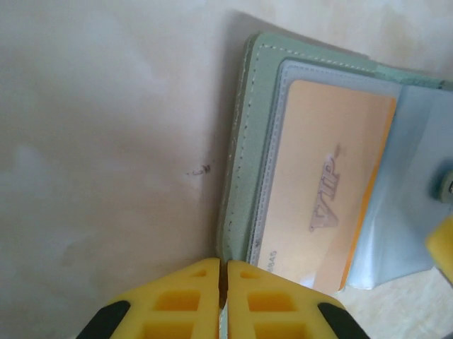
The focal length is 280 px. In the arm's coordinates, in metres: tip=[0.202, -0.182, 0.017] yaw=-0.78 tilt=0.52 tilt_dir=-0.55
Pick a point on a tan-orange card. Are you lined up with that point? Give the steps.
Tan-orange card: at (335, 126)
Going straight down, the gripper lands at: (215, 262)
Gap right in the image ≈ 0.041 m
Gap up in the image ≈ 0.046 m
Image right, in the arm's axes = (cos(yaw), sin(yaw)) = (cos(-0.78), sin(-0.78)) = (0.711, -0.703)
Image up, in the arm's axes = (-sin(yaw), cos(yaw)) = (0.703, 0.711)
Move = gap right × image right + gap up × image up = 0.041 × (0.711, -0.703) + 0.046 × (0.703, 0.711) = (0.061, 0.004) m
Target = tip + move = (0.202, -0.182) + (0.061, 0.004) = (0.263, -0.178) m
Length of the move = √(0.061² + 0.004²) = 0.061 m
Lined up (within 0.02 m)? 0.061 ≥ 0.02, so no
